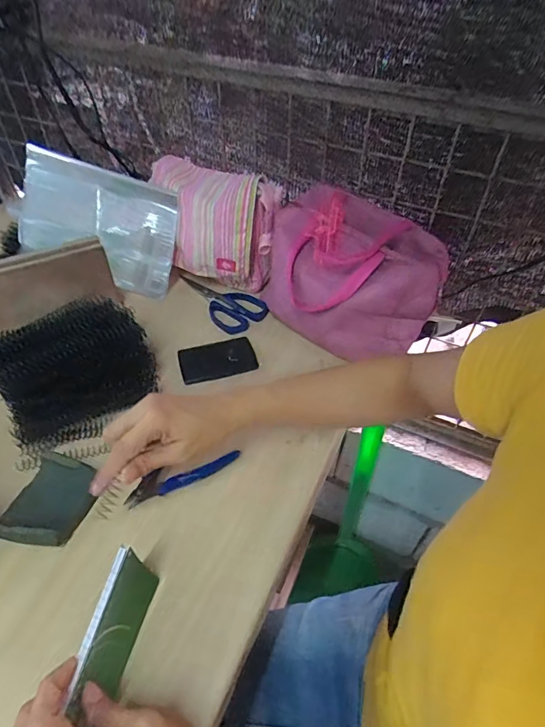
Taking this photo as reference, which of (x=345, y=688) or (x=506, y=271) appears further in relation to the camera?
(x=506, y=271)

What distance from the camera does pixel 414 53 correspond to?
2.032ft

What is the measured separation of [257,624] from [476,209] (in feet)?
1.96

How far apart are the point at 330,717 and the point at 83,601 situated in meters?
0.30

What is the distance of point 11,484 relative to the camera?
0.48 metres

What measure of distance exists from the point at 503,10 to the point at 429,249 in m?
0.31

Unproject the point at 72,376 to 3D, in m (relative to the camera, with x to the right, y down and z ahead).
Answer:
(-0.241, 0.015, 0.525)

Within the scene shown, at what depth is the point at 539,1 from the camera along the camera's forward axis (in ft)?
1.71

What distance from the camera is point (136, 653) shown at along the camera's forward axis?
37.0cm

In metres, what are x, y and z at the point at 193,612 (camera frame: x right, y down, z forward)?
(-0.071, 0.223, 0.390)

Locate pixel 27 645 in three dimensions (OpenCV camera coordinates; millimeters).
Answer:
(-214, 247, 381)

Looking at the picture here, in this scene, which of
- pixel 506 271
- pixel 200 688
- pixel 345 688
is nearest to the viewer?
pixel 200 688

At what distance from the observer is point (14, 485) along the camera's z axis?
0.48 m

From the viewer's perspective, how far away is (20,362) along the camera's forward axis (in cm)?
50.7

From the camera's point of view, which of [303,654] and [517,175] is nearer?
[303,654]

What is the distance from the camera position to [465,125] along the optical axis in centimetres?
55.6

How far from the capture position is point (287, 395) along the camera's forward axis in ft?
1.46

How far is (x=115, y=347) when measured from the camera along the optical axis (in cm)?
53.3

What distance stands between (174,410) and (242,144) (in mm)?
488

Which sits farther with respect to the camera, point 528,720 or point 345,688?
point 345,688

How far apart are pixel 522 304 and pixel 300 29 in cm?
50.4

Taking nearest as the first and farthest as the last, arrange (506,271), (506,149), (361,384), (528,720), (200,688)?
(528,720) < (200,688) < (361,384) < (506,149) < (506,271)

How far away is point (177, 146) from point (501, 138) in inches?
19.62
